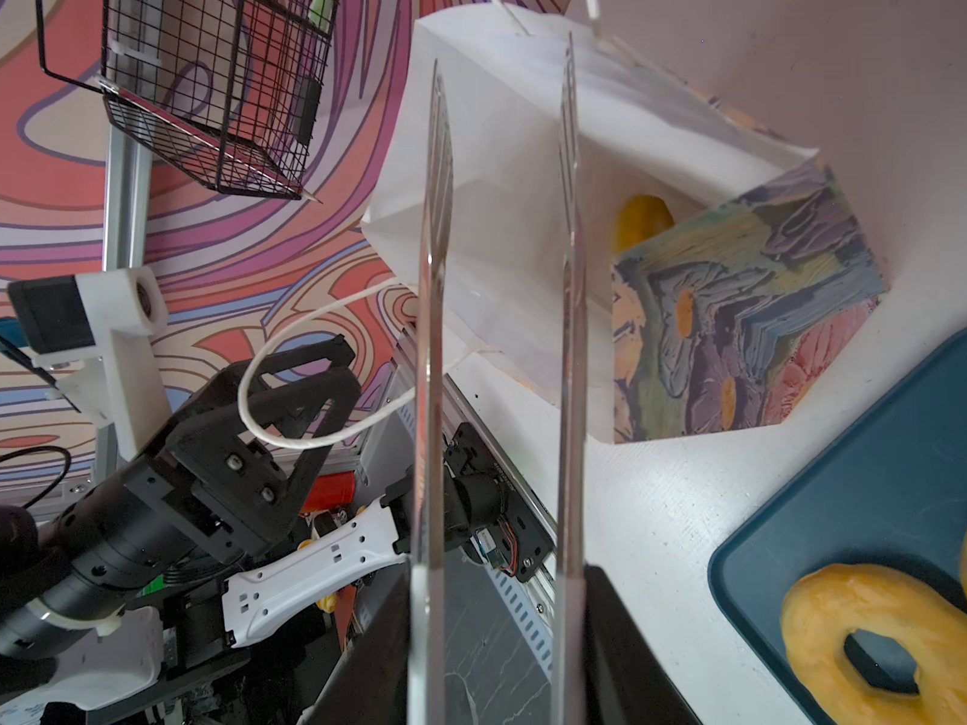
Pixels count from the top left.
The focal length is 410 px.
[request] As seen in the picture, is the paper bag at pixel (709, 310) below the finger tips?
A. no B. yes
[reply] A.
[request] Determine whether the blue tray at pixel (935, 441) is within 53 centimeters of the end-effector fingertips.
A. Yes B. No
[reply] A.
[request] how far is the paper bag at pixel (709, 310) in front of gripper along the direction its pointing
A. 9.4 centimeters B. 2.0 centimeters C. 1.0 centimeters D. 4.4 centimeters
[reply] A.
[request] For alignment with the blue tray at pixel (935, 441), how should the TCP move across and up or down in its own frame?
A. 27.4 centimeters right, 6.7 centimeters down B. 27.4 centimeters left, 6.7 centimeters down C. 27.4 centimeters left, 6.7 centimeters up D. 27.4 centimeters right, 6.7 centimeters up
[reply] A.
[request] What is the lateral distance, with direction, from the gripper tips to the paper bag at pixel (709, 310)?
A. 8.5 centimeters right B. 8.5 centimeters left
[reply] A.
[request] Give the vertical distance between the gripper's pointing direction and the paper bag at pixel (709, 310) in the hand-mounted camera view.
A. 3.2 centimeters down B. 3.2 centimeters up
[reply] B.
